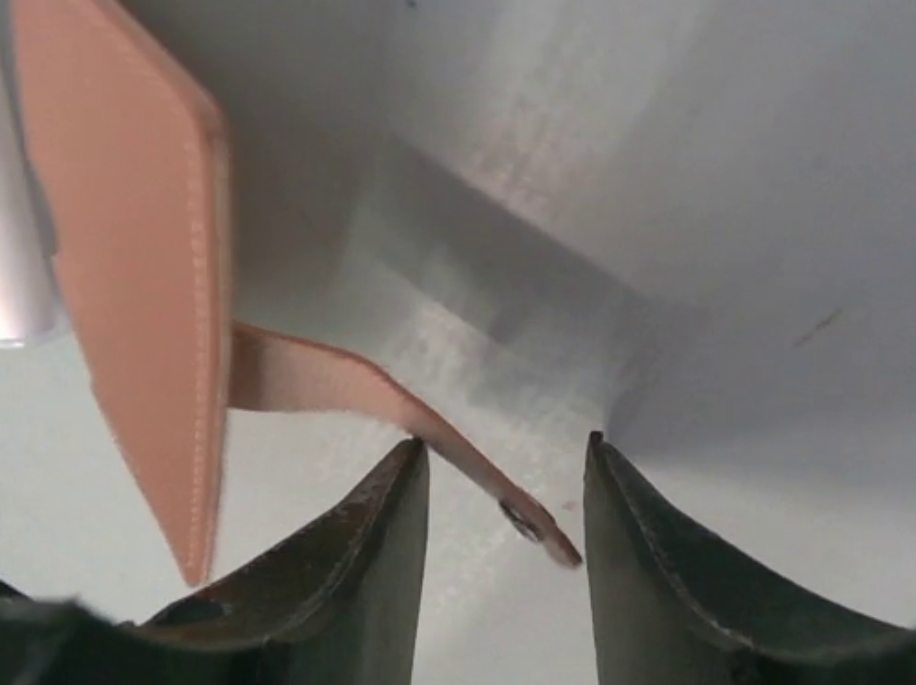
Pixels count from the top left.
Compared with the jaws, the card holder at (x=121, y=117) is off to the left.
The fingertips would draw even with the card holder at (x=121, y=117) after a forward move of 0.01 meters.
